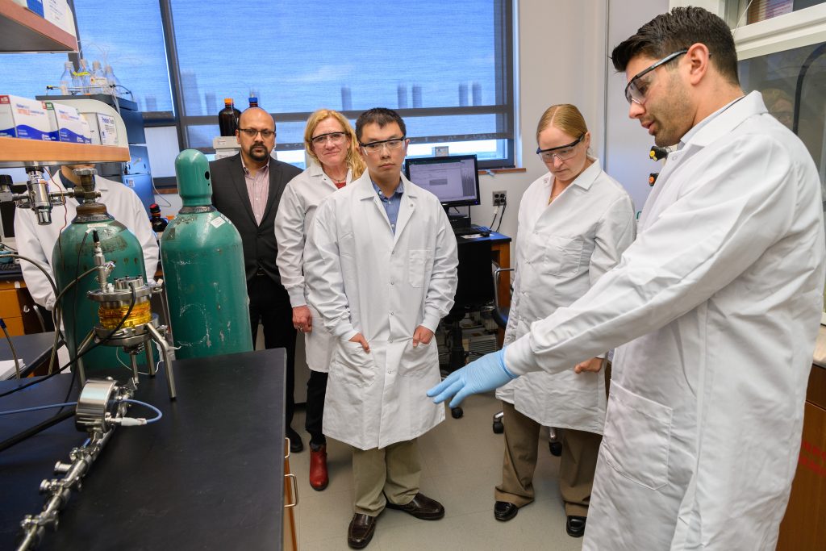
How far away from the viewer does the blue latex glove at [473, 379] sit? About 59.1 inches
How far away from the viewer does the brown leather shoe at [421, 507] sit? About 90.4 inches
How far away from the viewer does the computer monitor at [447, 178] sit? About 143.3 inches
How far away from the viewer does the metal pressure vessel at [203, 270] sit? About 66.2 inches
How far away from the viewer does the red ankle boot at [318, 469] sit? About 99.5 inches
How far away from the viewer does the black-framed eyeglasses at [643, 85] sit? About 55.8 inches
